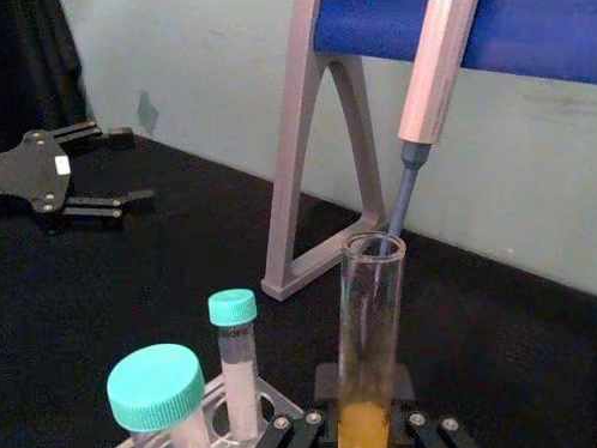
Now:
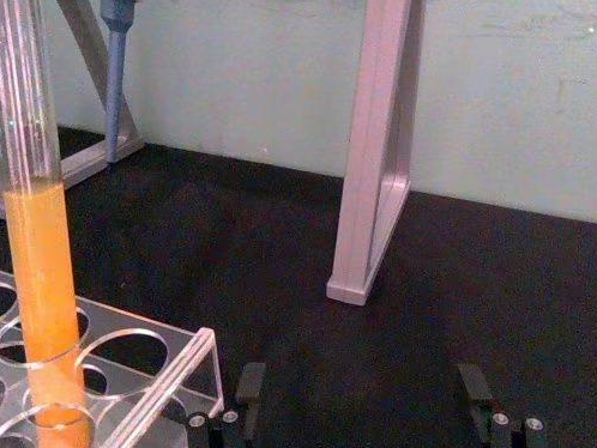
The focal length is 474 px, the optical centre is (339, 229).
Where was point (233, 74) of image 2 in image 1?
[490, 175]
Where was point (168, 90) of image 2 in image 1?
[420, 181]
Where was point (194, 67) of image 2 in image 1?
[450, 164]
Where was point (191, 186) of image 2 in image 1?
[435, 284]
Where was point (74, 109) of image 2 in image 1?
[330, 181]
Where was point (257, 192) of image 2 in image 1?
[502, 302]
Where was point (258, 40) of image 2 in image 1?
[524, 146]
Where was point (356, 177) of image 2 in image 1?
out of view
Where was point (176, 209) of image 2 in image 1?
[422, 311]
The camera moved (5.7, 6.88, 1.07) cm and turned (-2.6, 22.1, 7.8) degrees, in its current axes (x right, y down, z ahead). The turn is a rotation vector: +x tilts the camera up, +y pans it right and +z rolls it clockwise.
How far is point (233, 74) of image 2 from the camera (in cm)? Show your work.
Match in image 1: (490, 175)
Lens distortion: small
With the camera's turn undone = (490, 175) rotated by (2.6, -22.1, -7.8) degrees = (293, 149)
Parallax in y = 149 - 74 = 75 px
Pixels from centre = 149 - 229 = -80 px
Depth = (focal length × move down - pixels from centre × move ahead) / parallax = (474 × 6.88 - (-80) × 1.07) / 75 = (3261.12 - (-85.6)) / 75 = 3346.72 / 75 = 44.6 cm
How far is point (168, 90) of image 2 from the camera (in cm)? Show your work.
Match in image 1: (420, 181)
Lens distortion: small
With the camera's turn undone = (420, 181) rotated by (2.6, -22.1, -7.8) degrees = (226, 160)
Parallax in y = 160 - 90 = 70 px
Pixels from centre = 160 - 229 = -69 px
Depth = (focal length × move down - pixels from centre × move ahead) / parallax = (474 × 6.88 - (-69) × 1.07) / 70 = (3261.12 - (-73.83)) / 70 = 3334.95 / 70 = 47.6 cm
